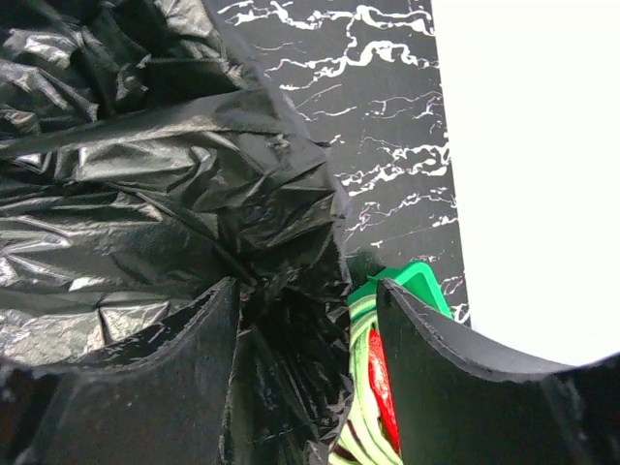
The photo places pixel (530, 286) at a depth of 43.7 centimetres.
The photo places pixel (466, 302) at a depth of 52.6 centimetres.
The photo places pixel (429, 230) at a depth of 48.9 centimetres.
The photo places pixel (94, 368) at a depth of 6.4 centimetres.
